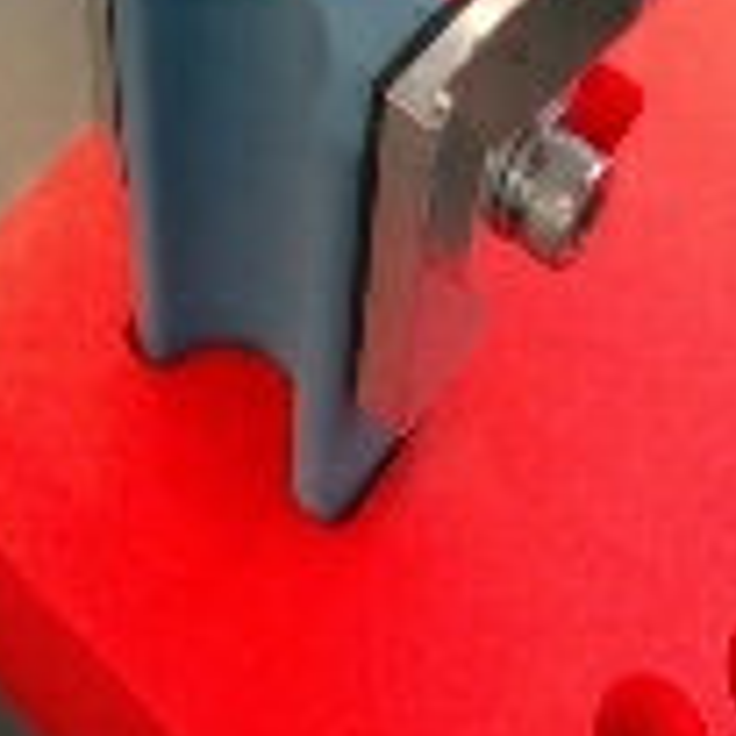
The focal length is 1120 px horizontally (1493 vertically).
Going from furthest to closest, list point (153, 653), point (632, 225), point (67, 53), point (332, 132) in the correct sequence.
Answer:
point (67, 53), point (632, 225), point (153, 653), point (332, 132)

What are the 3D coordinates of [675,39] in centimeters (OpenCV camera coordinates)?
(5.4, -4.4, 21.0)

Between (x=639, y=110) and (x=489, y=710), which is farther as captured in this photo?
(x=639, y=110)

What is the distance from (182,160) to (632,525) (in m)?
0.07

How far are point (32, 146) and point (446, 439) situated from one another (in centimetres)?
12.9

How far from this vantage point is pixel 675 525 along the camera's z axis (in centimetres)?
16.0

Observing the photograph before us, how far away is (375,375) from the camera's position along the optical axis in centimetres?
12.9

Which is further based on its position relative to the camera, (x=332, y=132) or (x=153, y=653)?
(x=153, y=653)

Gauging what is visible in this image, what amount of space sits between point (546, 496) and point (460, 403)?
0.053ft

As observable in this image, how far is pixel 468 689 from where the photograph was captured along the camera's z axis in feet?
0.47

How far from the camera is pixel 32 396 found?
0.518 ft

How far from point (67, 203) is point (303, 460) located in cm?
5.8

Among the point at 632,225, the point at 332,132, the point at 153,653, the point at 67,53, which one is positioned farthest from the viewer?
the point at 67,53

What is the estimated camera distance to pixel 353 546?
151mm

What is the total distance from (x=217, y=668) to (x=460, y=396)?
0.159 feet

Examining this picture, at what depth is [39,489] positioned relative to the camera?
0.497ft

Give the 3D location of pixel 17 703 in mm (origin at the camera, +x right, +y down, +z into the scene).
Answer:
(-59, 43, 181)

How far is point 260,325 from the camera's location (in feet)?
0.52

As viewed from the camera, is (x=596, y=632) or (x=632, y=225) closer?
(x=596, y=632)

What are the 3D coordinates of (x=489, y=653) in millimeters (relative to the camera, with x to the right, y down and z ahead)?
(15, 28, 146)

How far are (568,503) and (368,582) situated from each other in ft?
0.10

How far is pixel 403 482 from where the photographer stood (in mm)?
157

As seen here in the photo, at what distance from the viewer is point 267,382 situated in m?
0.16
